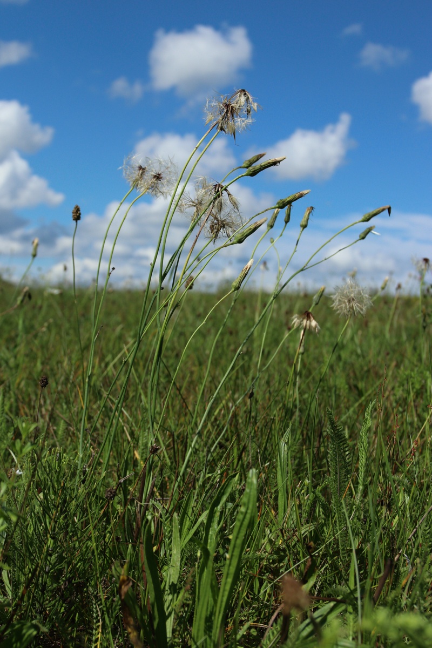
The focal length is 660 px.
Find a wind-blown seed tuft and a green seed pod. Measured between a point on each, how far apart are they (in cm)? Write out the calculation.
Wind-blown seed tuft: at (351, 299), depth ≈ 50.4 cm
Green seed pod: at (263, 166), depth ≈ 37.4 cm
Offset across the image ≈ 10.4 cm
Depth offset = 50.4 - 37.4 = 13.0 cm
Distance = √(offset across the image² + depth offset²) = √(10.4² + 13.0²) = 16.6 cm
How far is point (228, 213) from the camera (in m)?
0.42
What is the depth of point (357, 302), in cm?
49.8
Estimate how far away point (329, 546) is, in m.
0.38
